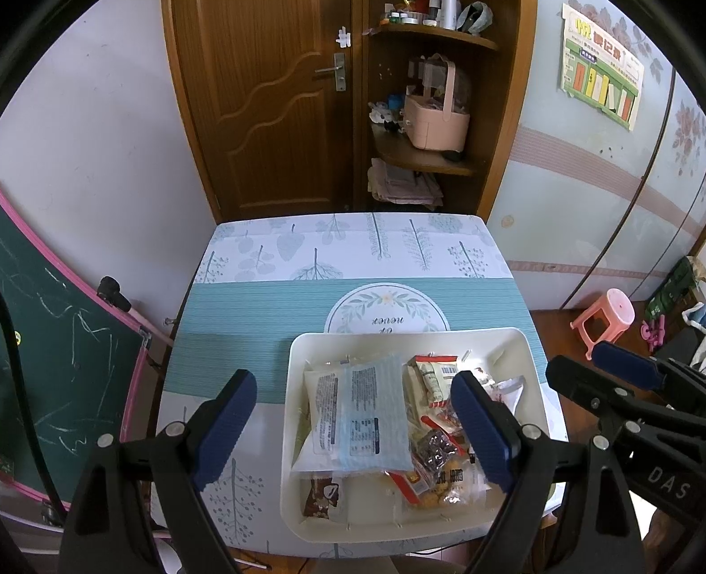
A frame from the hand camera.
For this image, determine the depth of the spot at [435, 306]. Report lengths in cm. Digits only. 46.3
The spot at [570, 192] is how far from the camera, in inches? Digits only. 27.0
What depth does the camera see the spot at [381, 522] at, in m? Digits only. 0.248
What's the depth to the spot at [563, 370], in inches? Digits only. 4.0
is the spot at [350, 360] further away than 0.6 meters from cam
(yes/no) no
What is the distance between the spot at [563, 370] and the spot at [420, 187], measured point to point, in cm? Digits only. 107.9
